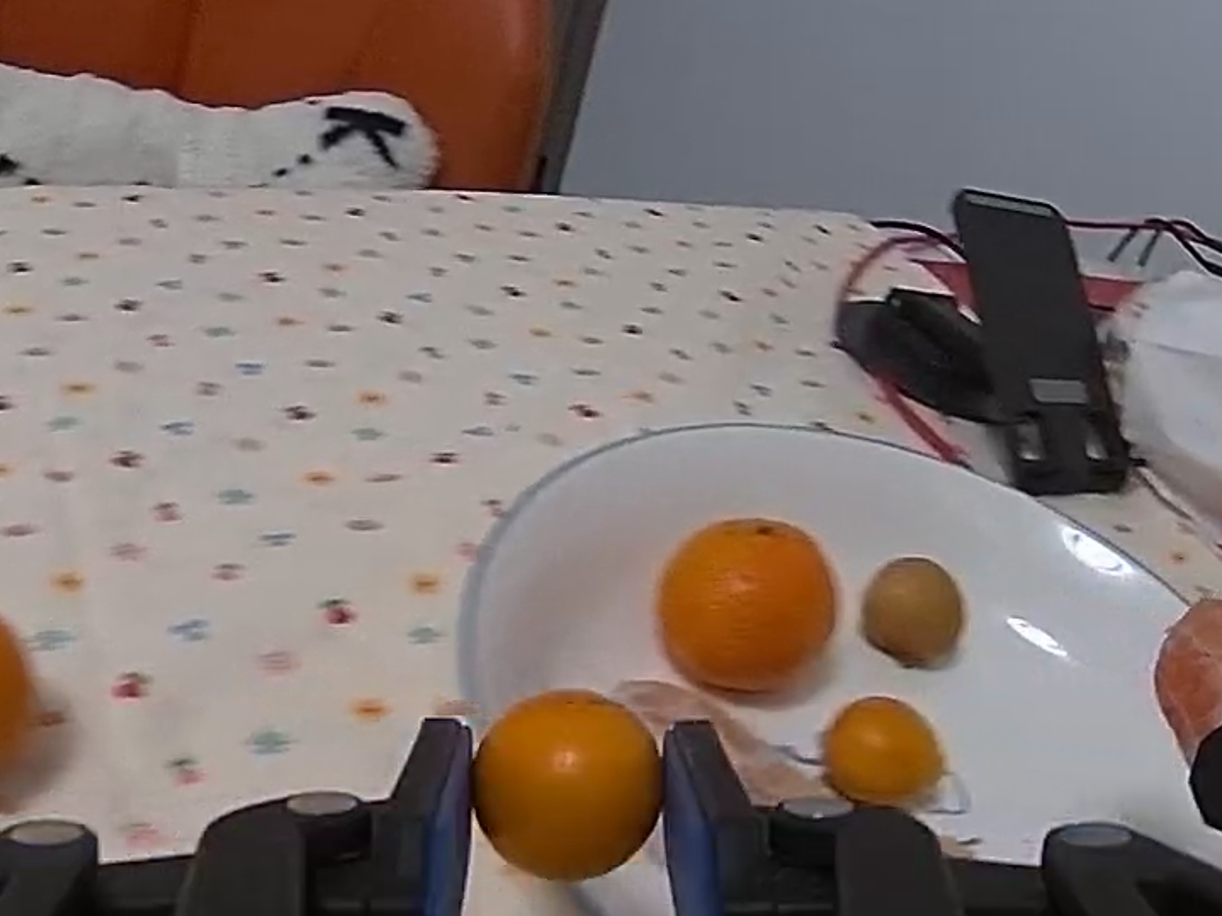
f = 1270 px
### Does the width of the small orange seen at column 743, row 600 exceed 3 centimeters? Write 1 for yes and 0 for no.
1

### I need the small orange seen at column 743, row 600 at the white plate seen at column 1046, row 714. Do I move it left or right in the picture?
Right.

